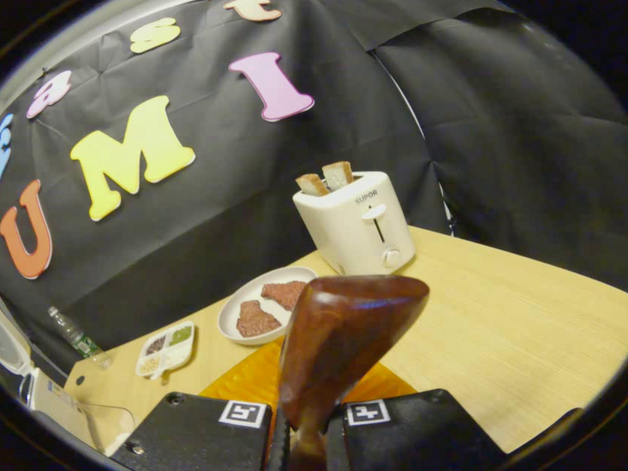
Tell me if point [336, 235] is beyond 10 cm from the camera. Yes.
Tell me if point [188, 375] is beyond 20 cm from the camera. Yes.
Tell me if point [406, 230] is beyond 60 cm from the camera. No.
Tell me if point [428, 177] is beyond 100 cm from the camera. No.
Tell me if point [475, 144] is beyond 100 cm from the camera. No.
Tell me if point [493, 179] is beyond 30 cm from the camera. Yes.
